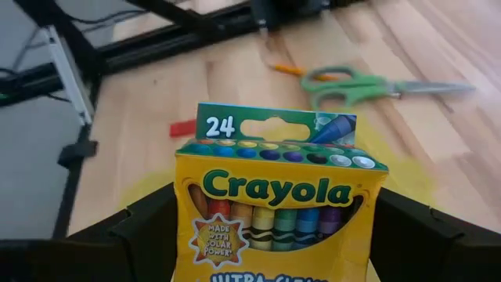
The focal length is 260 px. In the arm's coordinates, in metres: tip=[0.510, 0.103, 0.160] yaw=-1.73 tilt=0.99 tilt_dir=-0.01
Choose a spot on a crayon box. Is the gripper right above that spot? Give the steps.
Crayon box: pixel (280, 200)
Where the gripper would land: (271, 186)
Error right in the image ~ 0.005 m
Error up in the image ~ -0.013 m
Image right, in the arm's axes = (cos(yaw), sin(yaw)) = (cos(-1.73), sin(-1.73)) = (-0.159, -0.987)
Image up, in the arm's axes = (-sin(yaw), cos(yaw)) = (0.987, -0.159)
Move = error right * image right + error up * image up = 0.005 * (-0.159, -0.987) + (-0.013) * (0.987, -0.159) = (-0.014, -0.003) m
Goal = tip + move = (0.510, 0.103) + (-0.014, -0.003) = (0.496, 0.100) m
Length of the move = sqrt((-0.014)**2 + (-0.003)**2) = 0.014 m
Lined up (within 0.02 m)? 0.014 < 0.02, so yes
